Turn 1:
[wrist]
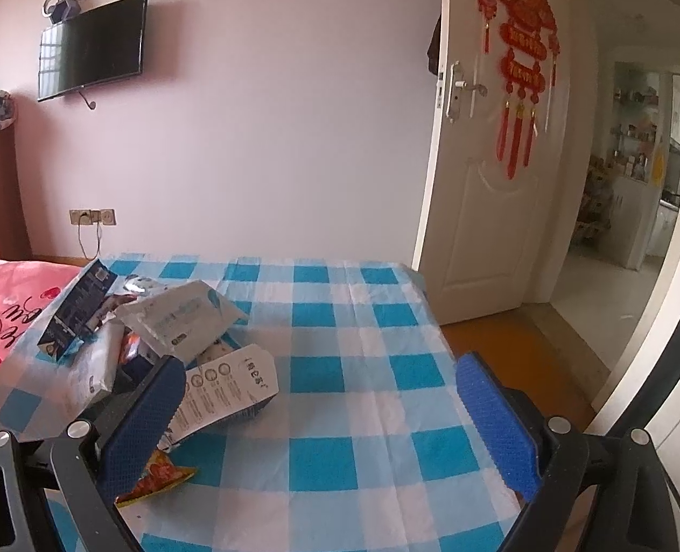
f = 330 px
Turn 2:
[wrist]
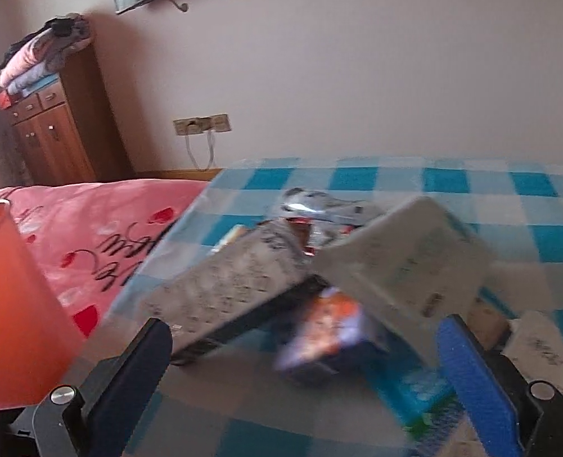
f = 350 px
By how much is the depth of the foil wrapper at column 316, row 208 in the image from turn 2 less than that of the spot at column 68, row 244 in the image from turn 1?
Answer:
1.17 m.
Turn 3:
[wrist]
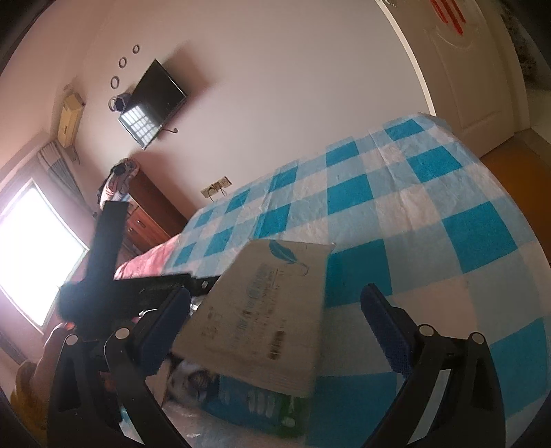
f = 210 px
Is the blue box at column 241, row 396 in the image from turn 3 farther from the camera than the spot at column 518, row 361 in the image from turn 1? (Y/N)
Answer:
N.
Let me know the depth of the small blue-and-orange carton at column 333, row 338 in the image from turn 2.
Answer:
0.19 m.
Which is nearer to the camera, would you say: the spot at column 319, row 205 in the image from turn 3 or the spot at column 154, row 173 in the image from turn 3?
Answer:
The spot at column 319, row 205 in the image from turn 3.
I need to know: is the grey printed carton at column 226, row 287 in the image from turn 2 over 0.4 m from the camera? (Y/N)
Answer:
N.
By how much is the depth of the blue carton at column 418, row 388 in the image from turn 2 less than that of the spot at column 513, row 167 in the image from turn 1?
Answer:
0.99 m.
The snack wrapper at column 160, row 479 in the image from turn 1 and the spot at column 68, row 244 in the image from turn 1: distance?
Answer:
2.00 m.
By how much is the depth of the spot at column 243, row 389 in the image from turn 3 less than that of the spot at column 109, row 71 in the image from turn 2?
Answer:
1.56 m.
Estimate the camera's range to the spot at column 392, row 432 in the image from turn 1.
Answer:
0.29 m.
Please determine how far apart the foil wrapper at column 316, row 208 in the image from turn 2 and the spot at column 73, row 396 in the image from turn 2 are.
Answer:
0.28 m.
